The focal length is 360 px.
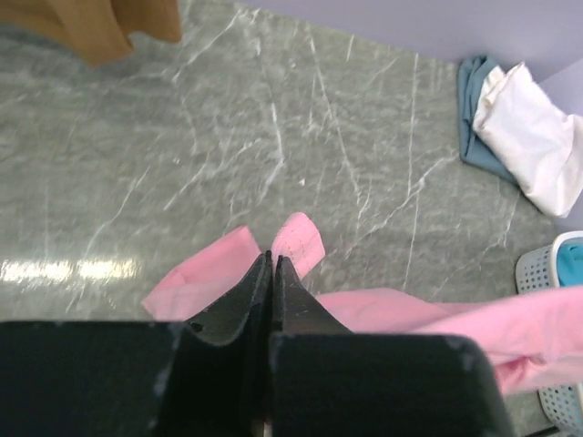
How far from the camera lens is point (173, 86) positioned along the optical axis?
1.552 ft

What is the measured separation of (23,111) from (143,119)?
0.412 feet

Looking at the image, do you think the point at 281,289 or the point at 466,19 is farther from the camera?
the point at 466,19

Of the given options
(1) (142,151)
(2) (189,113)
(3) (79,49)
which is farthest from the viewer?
(2) (189,113)

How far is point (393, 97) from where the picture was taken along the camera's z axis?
638mm

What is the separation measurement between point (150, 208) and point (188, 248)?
6.5 centimetres

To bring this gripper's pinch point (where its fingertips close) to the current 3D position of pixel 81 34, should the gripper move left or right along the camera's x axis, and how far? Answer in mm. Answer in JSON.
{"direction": "left", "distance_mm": 173}

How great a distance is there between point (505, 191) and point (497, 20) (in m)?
0.316

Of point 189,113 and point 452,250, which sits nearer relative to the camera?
point 189,113

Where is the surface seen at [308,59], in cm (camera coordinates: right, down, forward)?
(3.0, -26.3, 57.9)

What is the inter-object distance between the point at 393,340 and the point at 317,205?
49.1cm

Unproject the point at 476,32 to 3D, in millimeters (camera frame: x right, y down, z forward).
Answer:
(349, -353, 659)

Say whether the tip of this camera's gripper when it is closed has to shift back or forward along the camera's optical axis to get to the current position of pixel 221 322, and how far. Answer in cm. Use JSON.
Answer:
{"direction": "back", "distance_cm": 7.0}

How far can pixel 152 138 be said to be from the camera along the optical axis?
44.7 centimetres

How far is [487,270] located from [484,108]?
31.2 centimetres

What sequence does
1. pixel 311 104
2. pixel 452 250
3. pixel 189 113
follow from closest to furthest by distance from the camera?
pixel 189 113, pixel 311 104, pixel 452 250

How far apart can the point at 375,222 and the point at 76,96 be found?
43.9 cm

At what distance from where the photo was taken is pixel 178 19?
0.344m

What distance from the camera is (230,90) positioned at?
0.506 m

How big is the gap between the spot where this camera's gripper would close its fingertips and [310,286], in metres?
0.347

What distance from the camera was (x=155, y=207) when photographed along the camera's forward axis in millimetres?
430

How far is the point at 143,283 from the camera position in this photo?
404 mm

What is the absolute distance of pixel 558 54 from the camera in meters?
0.736

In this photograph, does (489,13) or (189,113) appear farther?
(489,13)

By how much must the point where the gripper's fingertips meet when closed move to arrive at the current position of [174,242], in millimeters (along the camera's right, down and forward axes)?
(-133, 9, 280)

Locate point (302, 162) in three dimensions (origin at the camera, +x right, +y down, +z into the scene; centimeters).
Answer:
(1.9, -8.6, 52.9)

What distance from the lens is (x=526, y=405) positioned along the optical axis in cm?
59.9
